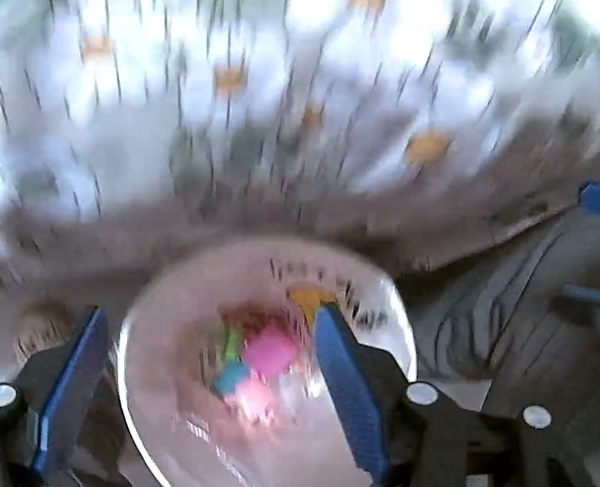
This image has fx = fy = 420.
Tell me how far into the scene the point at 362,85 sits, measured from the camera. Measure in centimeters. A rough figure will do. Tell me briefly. 15 cm, roughly.
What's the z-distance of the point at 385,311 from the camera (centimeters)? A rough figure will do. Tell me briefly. 36 cm from the camera.
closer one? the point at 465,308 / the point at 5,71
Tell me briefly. The point at 5,71, it seems.
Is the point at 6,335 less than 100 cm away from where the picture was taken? yes
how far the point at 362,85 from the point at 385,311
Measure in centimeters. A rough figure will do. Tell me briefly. About 25 cm.
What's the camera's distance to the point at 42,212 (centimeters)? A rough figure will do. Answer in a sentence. The depth is 15 cm.
